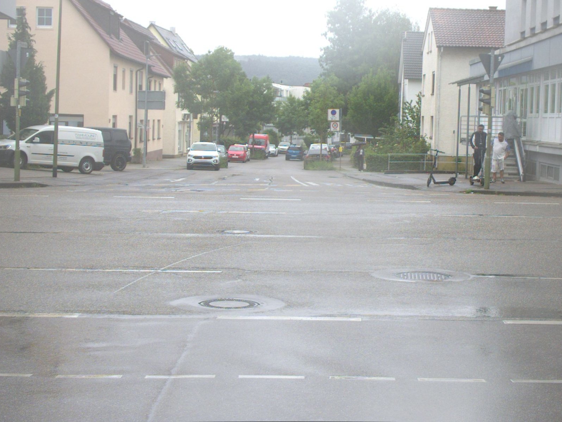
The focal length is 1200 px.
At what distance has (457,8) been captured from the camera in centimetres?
7779

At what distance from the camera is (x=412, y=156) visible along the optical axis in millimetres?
75090

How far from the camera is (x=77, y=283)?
15203 mm

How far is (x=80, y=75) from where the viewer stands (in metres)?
66.1

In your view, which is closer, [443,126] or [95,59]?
[95,59]

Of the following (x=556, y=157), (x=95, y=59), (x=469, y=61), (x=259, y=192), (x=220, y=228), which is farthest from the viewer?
(x=469, y=61)

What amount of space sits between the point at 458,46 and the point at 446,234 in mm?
53794

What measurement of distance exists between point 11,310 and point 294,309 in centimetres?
312

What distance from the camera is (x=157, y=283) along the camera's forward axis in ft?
49.7

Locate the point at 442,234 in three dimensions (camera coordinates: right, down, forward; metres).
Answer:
(2.87, 0.42, 21.41)

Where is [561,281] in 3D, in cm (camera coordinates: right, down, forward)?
(372, 93, 1592)

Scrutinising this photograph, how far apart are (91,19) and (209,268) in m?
51.1

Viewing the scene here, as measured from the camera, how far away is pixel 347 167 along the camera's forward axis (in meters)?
77.6

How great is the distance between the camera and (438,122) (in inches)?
3077

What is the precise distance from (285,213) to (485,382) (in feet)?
50.9

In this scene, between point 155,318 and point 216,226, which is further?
point 216,226

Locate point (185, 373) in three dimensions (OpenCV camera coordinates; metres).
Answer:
(-0.77, 1.30, 9.65)

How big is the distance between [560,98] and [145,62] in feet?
130

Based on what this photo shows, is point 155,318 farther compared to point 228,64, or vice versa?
point 228,64

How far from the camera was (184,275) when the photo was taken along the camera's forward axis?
1581cm

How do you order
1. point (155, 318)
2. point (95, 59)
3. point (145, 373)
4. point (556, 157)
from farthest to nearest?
point (95, 59) > point (556, 157) > point (155, 318) > point (145, 373)

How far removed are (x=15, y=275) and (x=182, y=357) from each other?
19.5 feet

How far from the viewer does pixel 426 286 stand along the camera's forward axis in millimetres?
15109
